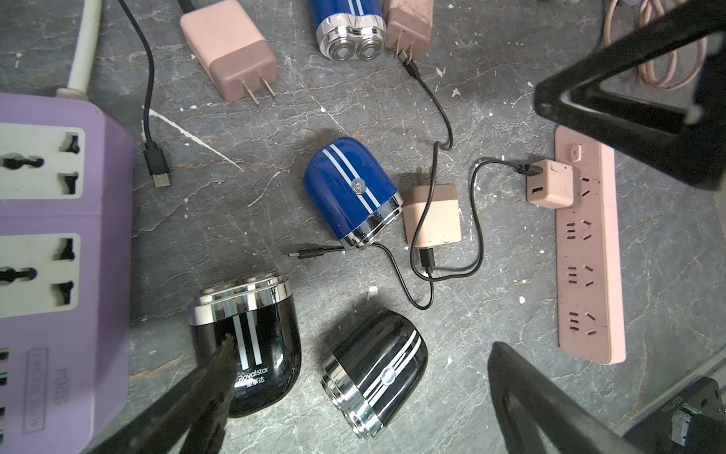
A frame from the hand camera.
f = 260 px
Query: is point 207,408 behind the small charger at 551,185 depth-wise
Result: no
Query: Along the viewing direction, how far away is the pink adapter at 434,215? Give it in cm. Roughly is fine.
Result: 20 cm
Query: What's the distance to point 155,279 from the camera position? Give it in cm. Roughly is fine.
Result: 16 cm
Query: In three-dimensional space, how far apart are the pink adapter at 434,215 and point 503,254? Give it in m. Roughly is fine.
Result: 0.10 m
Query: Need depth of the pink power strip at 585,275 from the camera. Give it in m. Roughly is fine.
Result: 0.25 m
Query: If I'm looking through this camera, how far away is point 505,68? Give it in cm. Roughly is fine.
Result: 28 cm
